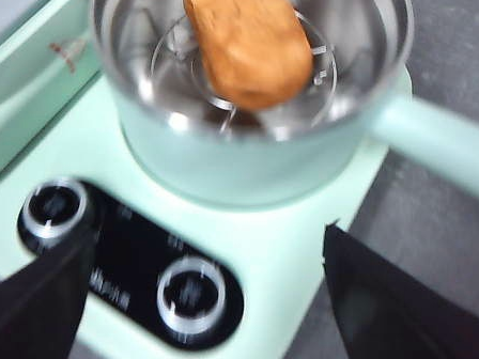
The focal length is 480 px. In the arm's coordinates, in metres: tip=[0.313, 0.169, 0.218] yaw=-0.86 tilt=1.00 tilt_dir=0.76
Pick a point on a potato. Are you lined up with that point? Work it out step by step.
Potato: at (257, 58)
Spot straight below the gripper: (226, 355)
Error right in the picture ~ 0.020 m
Error up in the picture ~ 0.115 m
Picture right, in the arm's axes = (cos(yaw), sin(yaw)) = (cos(-0.86), sin(-0.86)) = (0.652, -0.758)
Picture up, in the arm's axes = (-sin(yaw), cos(yaw)) = (0.758, 0.652)
Move = error right * picture right + error up * picture up = 0.020 * (0.652, -0.758) + 0.115 * (0.758, 0.652) = (0.100, 0.060) m
Target = tip + move = (0.313, 0.169) + (0.100, 0.060) = (0.413, 0.229) m
Distance to move = sqrt(0.100**2 + 0.060**2) = 0.117 m
Lined up (within 0.02 m)? 0.117 >= 0.02, so no
